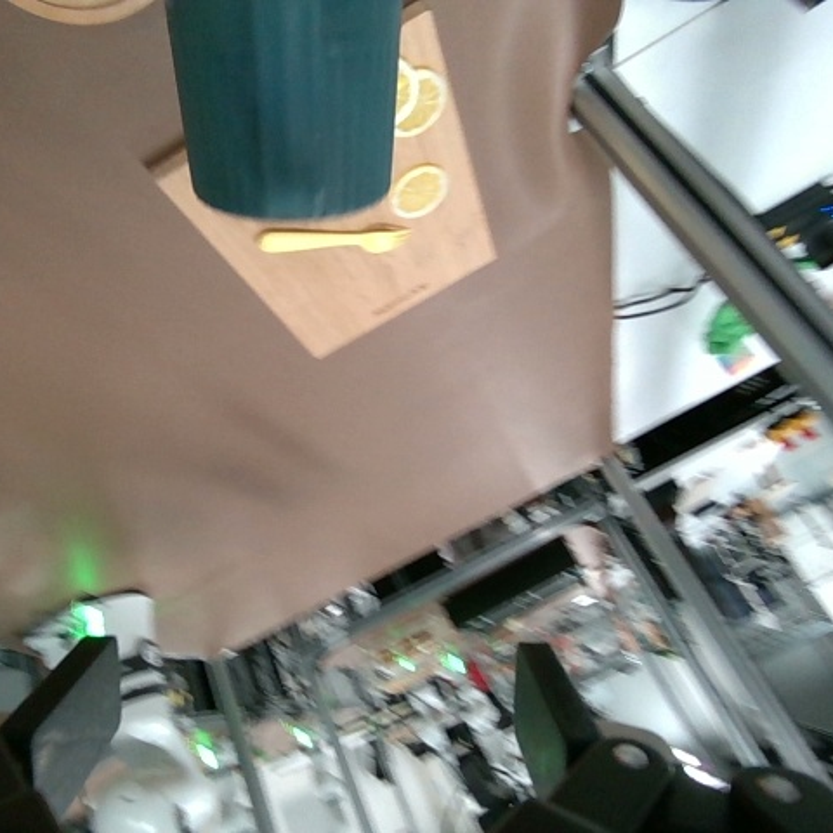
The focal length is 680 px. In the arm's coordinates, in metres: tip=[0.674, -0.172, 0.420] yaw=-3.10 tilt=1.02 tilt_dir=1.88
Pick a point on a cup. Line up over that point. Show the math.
Cup: pixel (287, 94)
Spot straight below the gripper: above the picture
Offset right in the picture ≈ 0.052 m
Offset up in the picture ≈ 0.049 m (as if seen from straight overhead; perspective puts the point's pixel below the landing spot)
Picture right, in the arm's axes = (cos(yaw), sin(yaw)) = (cos(-3.10), sin(-3.10)) = (-0.999, -0.042)
Picture up, in the arm's axes = (-sin(yaw), cos(yaw)) = (0.042, -0.999)
Move = offset right × picture right + offset up × picture up = 0.052 × (-0.999, -0.042) + 0.049 × (0.042, -0.999) = (-0.050, -0.051) m
Target = tip + move = (0.674, -0.172) + (-0.050, -0.051) = (0.624, -0.223) m
Length of the move = √((-0.050)² + (-0.051)²) = 0.071 m
Lined up already (within 0.02 m)? 0.071 ≥ 0.02, so no
